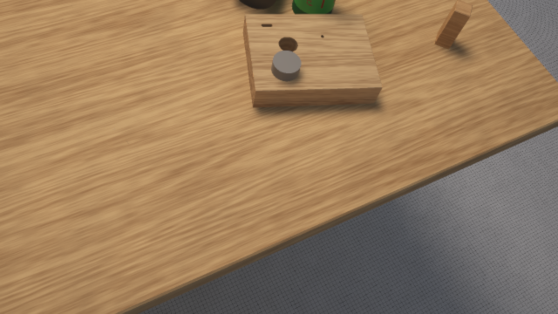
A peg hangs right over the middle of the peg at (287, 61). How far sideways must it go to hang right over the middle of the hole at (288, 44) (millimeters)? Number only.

37

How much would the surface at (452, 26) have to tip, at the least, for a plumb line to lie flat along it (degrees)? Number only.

0

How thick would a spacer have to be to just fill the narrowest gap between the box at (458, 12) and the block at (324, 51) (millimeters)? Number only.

101

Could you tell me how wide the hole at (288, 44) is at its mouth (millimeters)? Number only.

22

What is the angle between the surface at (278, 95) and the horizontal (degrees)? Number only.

90

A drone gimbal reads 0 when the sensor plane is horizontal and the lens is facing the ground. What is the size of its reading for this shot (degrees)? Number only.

29

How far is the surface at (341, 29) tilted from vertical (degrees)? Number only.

90

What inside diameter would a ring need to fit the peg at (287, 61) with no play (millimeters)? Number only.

31

